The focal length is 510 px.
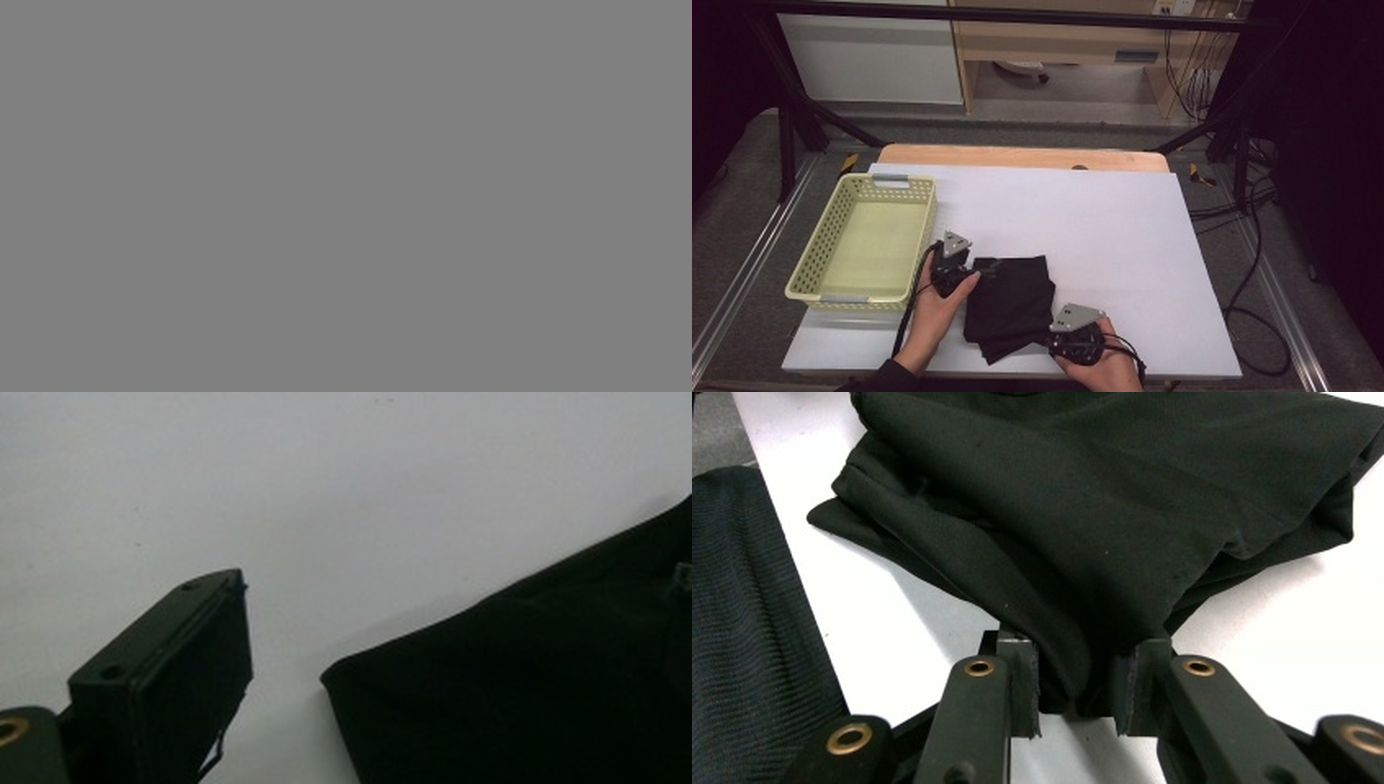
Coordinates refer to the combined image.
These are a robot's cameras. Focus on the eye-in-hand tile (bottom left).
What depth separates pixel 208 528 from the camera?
168 millimetres

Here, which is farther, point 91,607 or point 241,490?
point 241,490

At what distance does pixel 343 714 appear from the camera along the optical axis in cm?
13.2

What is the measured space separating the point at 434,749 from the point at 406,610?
0.047 metres

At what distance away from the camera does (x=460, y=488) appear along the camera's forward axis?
179 mm

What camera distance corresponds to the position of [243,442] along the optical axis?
0.191 metres

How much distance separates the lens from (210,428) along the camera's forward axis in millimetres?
195

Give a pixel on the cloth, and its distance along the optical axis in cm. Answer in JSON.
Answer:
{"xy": [560, 691], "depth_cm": 12.5}

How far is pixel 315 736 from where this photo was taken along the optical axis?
0.430 ft

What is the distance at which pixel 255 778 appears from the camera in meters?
0.126

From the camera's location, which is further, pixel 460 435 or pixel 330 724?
pixel 460 435

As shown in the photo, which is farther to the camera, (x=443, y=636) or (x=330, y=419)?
(x=330, y=419)

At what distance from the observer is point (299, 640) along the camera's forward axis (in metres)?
0.146

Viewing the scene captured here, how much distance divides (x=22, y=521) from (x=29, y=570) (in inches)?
0.81

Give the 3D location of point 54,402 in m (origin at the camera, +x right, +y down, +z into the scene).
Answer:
(-0.110, -0.071, 0.201)

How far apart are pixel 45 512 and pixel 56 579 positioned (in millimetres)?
28

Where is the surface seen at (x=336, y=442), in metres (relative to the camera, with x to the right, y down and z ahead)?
(-0.003, -0.056, 0.192)

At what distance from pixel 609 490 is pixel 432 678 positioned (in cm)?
11.2
